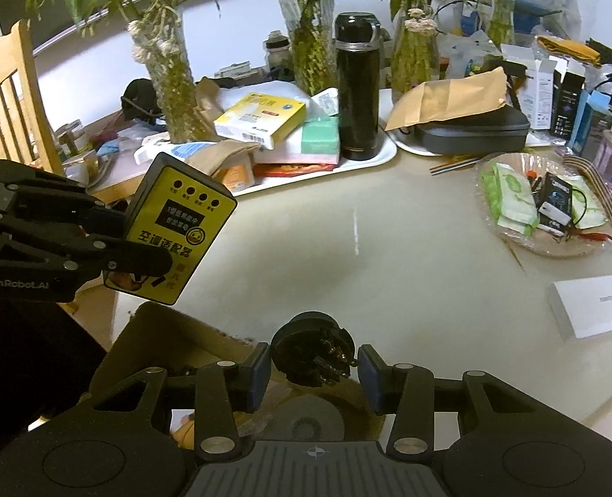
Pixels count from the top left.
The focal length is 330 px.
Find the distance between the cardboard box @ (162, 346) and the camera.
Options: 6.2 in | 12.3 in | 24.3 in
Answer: 12.3 in
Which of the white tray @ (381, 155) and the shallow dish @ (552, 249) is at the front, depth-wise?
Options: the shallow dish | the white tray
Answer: the shallow dish
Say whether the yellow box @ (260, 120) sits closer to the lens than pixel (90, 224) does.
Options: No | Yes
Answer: No
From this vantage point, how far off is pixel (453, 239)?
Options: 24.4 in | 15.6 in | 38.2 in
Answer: 15.6 in
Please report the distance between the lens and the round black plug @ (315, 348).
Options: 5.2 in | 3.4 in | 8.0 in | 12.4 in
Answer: 5.2 in
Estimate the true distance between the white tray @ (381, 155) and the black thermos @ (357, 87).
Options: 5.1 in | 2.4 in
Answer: 5.1 in
